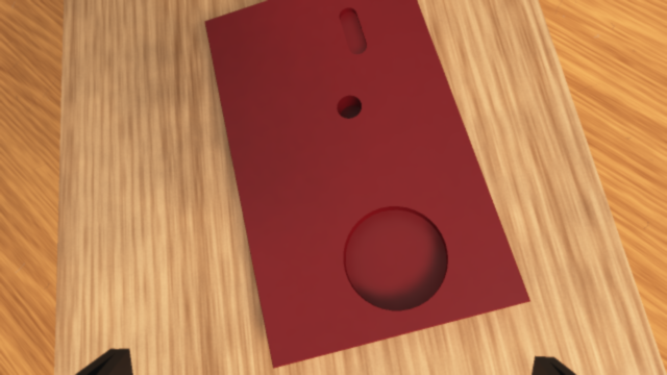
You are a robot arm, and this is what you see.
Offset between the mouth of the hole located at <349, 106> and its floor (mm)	11
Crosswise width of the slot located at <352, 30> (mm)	9
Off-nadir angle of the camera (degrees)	18
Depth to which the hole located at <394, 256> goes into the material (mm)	8
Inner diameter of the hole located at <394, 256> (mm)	43
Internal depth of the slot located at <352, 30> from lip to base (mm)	3
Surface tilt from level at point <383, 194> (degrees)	0
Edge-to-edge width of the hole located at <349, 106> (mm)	12
